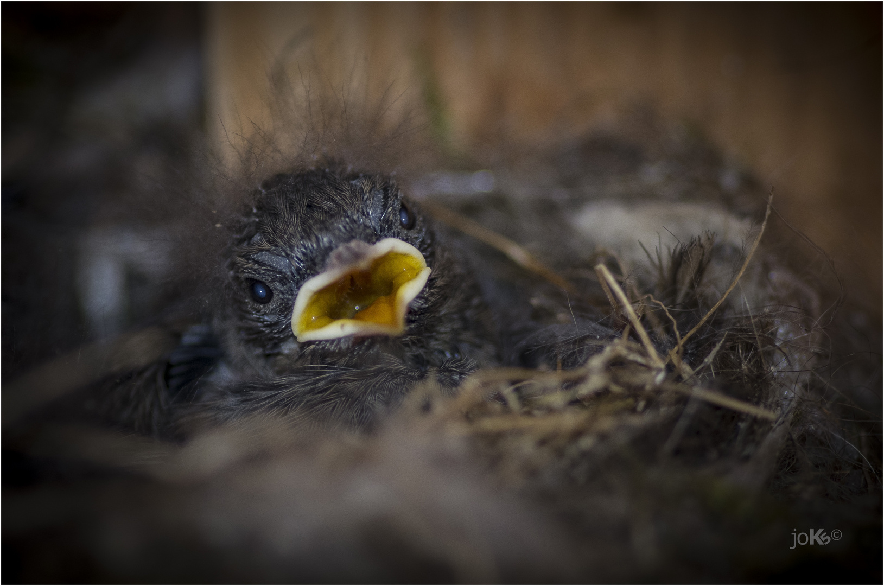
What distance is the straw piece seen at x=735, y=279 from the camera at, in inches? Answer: 2.1 inches
